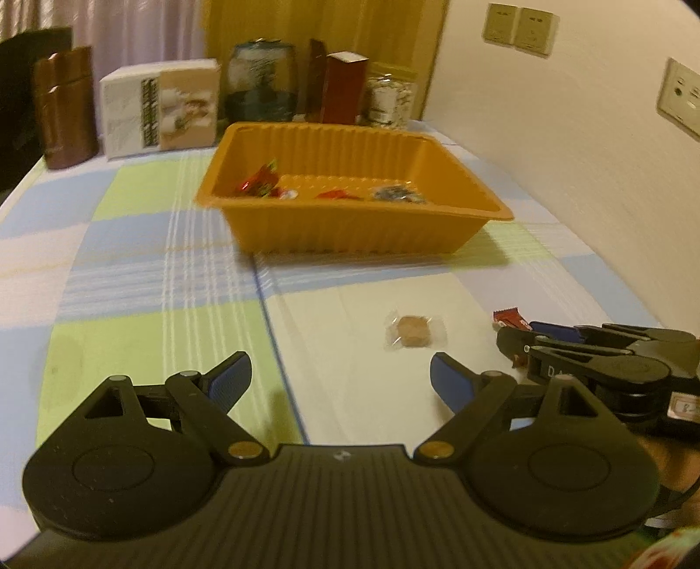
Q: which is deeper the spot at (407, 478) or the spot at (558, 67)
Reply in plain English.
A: Looks like the spot at (558, 67).
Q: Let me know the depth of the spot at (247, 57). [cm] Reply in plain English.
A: 42.3 centimetres or so.
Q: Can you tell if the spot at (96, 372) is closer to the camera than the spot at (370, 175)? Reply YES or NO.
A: YES
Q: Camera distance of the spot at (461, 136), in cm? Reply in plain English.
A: It's about 63.4 centimetres away.
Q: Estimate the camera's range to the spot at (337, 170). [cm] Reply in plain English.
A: Approximately 41.5 centimetres.
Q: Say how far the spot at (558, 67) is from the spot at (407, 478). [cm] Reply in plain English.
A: roughly 61.0 centimetres
